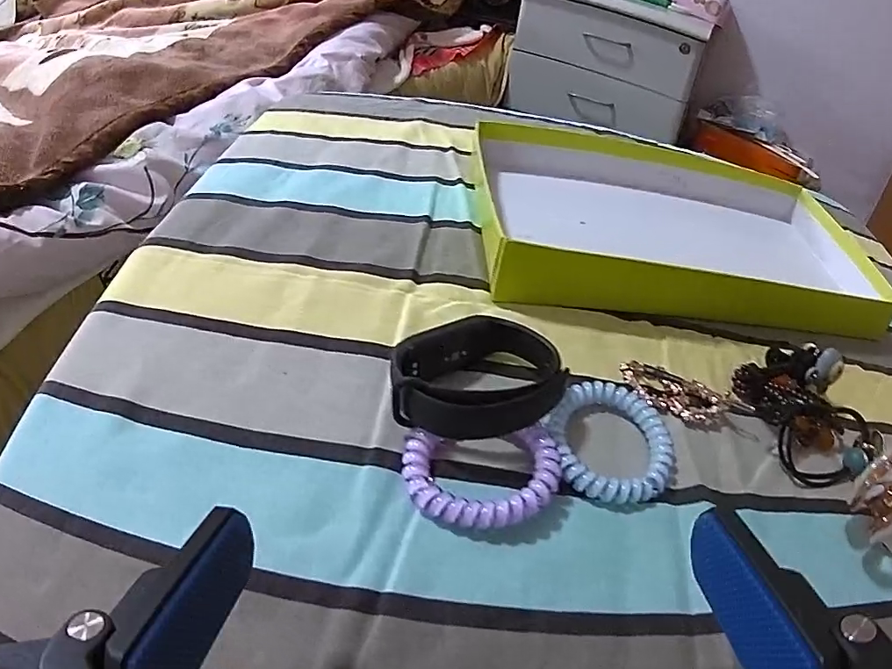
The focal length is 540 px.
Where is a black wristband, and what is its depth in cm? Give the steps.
Pixel: (450, 412)
Edges: (391, 380), (567, 373)
Apparent span = sqrt((567 - 391)**2 + (380 - 373)**2) = 176 px
Real span ~ 6.2 cm
Distance = focal length * real span / apparent span = 540 * 6.2 / 176 = 19.0 cm
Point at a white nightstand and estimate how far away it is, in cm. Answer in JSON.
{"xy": [592, 55], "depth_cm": 95.8}
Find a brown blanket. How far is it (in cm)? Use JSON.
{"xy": [70, 82], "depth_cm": 51.3}
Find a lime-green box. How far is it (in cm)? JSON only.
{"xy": [587, 218], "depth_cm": 31.9}
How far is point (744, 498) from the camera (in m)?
0.191
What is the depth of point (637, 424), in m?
0.211
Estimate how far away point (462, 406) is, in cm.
17.4
